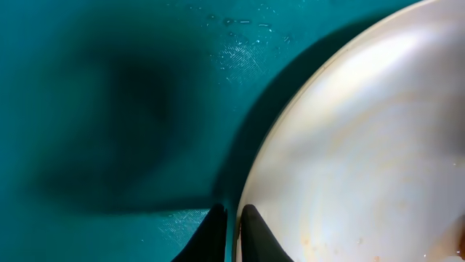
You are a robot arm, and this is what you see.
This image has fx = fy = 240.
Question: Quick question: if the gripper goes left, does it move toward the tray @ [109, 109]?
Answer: yes

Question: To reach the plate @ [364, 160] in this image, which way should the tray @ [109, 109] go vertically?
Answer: down

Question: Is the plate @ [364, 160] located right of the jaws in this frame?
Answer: yes

